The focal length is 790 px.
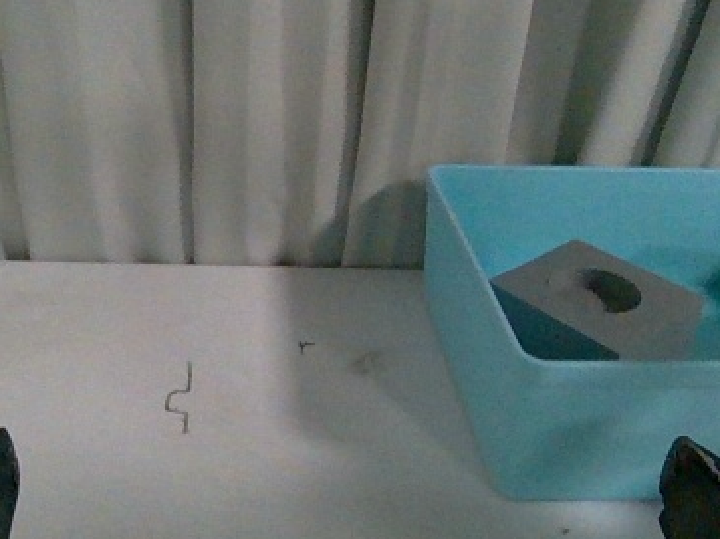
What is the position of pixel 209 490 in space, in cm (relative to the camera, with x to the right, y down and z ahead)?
(-8.5, 12.4, 43.5)

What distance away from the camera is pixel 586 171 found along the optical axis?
0.601 meters

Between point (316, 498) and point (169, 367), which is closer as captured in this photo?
point (316, 498)

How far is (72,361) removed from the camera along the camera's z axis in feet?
1.697

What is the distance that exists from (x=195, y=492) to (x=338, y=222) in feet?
0.859

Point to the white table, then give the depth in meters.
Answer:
(14, 367), 0.505 meters

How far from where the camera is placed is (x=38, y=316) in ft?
1.817

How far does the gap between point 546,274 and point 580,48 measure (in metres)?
0.185

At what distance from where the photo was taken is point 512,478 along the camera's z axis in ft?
1.447

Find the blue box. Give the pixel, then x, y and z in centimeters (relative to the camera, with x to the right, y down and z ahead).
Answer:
[570, 427], at (10.4, 7.9, 41.5)

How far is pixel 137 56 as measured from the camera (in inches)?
20.91

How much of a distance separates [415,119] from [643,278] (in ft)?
0.607

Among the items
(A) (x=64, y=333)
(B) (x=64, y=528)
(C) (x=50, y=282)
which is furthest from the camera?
(C) (x=50, y=282)

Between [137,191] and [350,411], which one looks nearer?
[350,411]

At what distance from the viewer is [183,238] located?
0.623 metres

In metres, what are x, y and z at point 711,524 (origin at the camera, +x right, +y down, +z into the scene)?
(0.040, 0.029, 0.096)

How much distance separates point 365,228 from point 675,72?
24.7cm

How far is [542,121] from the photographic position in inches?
23.79

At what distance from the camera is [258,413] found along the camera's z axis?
0.493 meters
